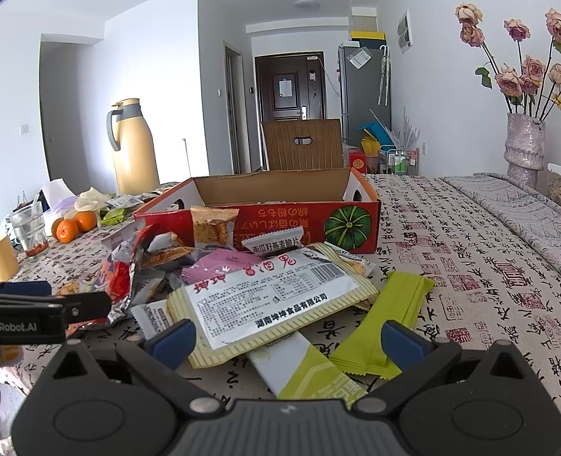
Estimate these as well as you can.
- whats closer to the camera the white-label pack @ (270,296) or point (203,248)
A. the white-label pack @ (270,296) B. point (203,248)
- A. the white-label pack @ (270,296)
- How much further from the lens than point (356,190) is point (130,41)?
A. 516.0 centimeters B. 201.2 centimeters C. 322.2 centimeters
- B. 201.2 centimeters
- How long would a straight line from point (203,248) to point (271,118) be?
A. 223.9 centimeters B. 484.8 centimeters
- B. 484.8 centimeters
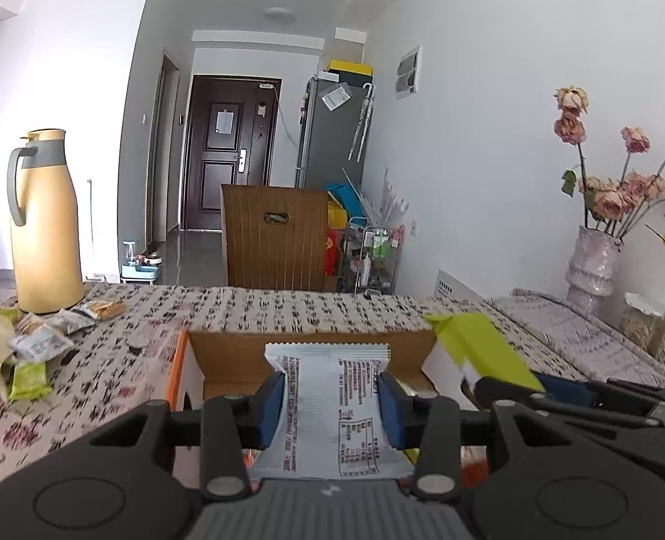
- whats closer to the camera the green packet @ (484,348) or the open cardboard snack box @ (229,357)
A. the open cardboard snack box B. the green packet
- B. the green packet
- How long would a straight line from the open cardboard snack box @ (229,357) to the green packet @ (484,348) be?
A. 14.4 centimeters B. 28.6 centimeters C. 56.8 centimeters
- B. 28.6 centimeters
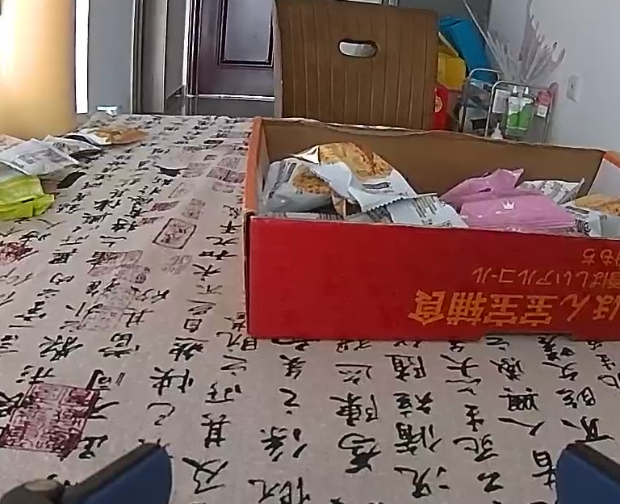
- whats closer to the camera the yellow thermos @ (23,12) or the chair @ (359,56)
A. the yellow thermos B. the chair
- A. the yellow thermos
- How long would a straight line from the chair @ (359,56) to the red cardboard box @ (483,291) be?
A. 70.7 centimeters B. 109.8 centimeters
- B. 109.8 centimeters
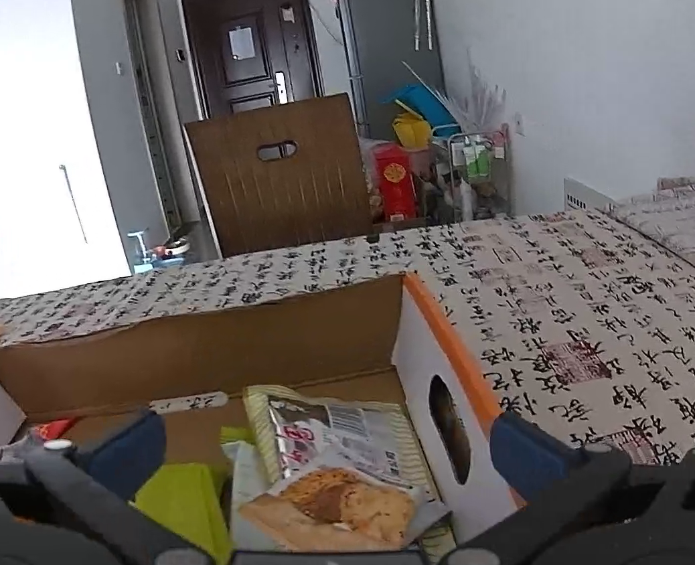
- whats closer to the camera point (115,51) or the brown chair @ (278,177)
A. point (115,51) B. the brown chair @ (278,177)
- B. the brown chair @ (278,177)
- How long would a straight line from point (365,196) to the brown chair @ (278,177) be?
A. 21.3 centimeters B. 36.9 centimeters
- A. 21.3 centimeters
